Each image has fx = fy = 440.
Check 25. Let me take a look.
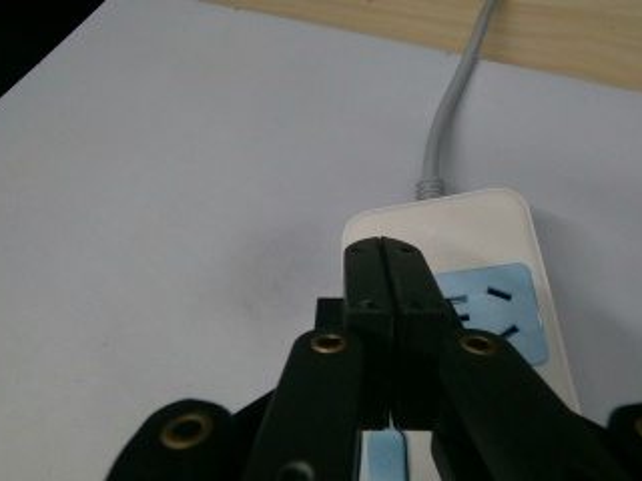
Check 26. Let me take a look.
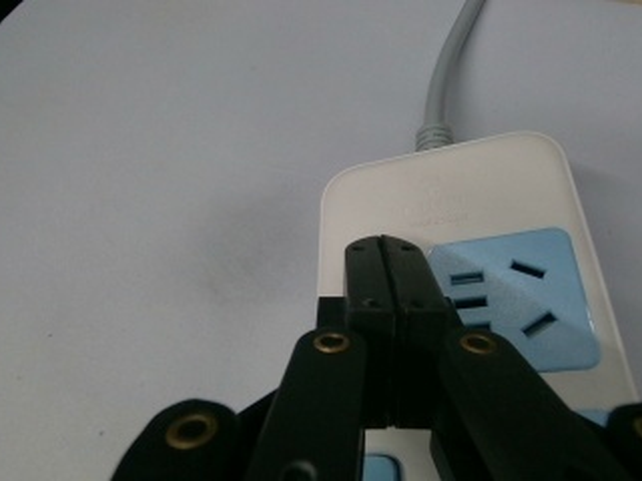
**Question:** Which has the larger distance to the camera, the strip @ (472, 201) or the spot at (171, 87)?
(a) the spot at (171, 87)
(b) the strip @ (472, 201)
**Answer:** a

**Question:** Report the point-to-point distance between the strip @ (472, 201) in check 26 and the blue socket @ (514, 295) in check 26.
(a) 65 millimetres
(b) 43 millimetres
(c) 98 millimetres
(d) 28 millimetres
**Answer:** d

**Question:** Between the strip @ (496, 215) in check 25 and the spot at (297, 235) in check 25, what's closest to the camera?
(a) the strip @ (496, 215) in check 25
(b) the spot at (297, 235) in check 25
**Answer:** a

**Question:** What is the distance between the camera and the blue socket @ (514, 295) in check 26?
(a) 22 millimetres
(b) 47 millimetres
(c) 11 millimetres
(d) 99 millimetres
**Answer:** d

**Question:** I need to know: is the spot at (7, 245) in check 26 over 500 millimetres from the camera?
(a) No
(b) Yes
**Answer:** a

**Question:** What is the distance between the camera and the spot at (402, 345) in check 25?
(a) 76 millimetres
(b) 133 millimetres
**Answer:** a

